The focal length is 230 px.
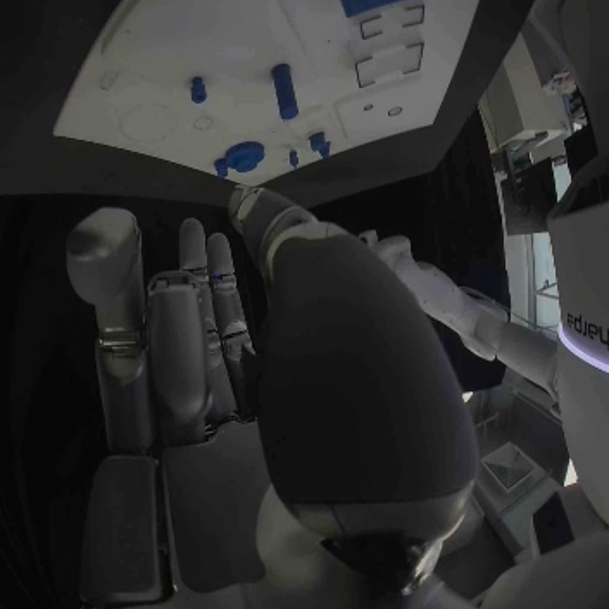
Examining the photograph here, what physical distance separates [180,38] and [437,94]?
0.328 meters

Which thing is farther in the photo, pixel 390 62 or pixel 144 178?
pixel 144 178

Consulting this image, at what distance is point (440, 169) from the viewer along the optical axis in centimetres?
115.1

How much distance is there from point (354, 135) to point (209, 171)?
24.6cm

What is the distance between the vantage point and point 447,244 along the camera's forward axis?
1225 millimetres

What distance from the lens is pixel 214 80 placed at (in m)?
0.150

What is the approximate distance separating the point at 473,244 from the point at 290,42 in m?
1.451

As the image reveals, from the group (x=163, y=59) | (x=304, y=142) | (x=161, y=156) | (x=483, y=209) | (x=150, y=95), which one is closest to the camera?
(x=163, y=59)

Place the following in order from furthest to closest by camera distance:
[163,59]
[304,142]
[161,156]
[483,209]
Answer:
[483,209]
[304,142]
[161,156]
[163,59]

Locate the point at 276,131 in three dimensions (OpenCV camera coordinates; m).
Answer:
(-0.035, -0.191, 0.285)

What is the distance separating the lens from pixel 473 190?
111.4 cm

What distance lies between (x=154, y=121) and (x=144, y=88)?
0.161 ft

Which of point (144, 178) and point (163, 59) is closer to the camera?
point (163, 59)

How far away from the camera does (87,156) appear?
17.5 centimetres

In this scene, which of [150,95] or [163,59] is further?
[150,95]

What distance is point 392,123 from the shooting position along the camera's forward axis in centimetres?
31.7

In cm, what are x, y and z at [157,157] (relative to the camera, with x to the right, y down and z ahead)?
(-19.5, -15.7, 24.6)

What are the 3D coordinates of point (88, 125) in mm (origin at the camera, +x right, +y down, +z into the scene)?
(-206, -137, 133)

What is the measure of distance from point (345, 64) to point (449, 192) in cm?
131.8

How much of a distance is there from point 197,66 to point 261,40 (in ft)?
0.173

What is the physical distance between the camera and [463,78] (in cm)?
21.6

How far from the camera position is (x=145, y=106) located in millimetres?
155

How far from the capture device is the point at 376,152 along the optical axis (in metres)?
0.442
